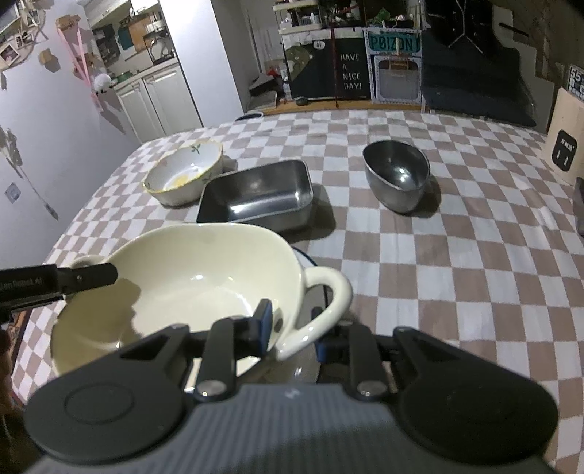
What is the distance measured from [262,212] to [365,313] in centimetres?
18.8

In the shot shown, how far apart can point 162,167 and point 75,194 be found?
71.7 cm

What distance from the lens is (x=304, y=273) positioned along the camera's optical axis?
0.142m

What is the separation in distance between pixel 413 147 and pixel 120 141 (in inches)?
48.46

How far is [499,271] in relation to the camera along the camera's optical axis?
0.221 m

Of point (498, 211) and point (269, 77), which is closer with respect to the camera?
point (498, 211)

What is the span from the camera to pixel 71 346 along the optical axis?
0.430ft

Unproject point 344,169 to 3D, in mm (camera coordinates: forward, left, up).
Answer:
(380, -77, 114)

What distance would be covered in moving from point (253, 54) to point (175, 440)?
2635 millimetres

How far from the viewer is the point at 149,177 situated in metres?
0.416

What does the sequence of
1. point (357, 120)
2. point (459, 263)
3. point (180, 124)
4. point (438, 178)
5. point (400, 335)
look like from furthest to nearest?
point (180, 124) > point (357, 120) > point (438, 178) > point (459, 263) > point (400, 335)

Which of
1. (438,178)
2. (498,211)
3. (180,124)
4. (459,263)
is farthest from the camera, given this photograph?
(180,124)

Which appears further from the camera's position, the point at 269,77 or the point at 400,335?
the point at 269,77

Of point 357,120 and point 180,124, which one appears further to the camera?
point 180,124

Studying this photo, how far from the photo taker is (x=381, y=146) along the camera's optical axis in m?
0.335

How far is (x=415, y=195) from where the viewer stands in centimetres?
26.9

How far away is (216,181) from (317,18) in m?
1.905

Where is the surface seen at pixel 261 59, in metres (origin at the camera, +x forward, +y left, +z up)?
(2.025, 0.266, 1.703)

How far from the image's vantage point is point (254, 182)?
13.89 inches

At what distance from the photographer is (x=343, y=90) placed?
70.43 inches

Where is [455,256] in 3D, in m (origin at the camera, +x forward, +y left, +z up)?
(0.247, -0.171, -0.010)

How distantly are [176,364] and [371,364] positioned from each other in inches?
2.16

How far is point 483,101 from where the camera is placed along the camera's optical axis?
127.7cm
